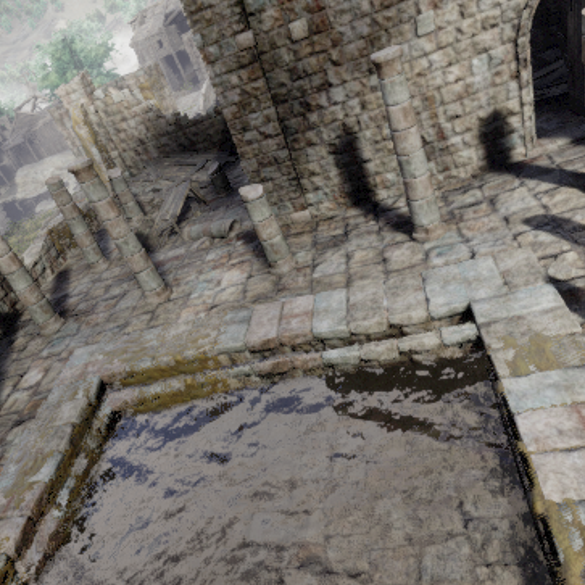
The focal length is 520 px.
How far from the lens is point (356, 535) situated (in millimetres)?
6480

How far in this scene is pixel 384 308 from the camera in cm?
936

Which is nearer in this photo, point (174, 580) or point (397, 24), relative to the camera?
point (174, 580)

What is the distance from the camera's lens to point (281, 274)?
40.7ft

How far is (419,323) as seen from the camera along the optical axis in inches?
358

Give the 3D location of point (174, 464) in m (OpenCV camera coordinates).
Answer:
(-2.01, 2.93, 8.59)

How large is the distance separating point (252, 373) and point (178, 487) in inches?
103

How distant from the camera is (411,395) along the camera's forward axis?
26.9ft

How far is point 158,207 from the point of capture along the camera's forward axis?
64.9 ft

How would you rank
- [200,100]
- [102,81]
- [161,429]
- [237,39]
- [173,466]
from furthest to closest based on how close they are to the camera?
1. [102,81]
2. [200,100]
3. [237,39]
4. [161,429]
5. [173,466]

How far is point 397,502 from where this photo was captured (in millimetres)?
6703

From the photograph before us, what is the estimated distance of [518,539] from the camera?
19.2 feet

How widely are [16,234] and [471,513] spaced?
37.1 metres

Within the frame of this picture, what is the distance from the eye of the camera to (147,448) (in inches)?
361

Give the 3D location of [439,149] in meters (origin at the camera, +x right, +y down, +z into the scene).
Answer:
(3.69, -3.65, 13.48)

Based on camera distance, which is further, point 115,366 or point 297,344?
point 115,366

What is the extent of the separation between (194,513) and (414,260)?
21.6 feet

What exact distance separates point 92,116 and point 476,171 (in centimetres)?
1749

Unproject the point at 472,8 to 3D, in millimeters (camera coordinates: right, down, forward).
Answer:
(3954, -6269, 11810)

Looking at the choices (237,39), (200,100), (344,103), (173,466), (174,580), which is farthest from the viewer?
(200,100)

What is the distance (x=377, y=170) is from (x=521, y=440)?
906cm

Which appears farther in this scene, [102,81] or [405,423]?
[102,81]

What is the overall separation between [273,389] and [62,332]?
755 cm
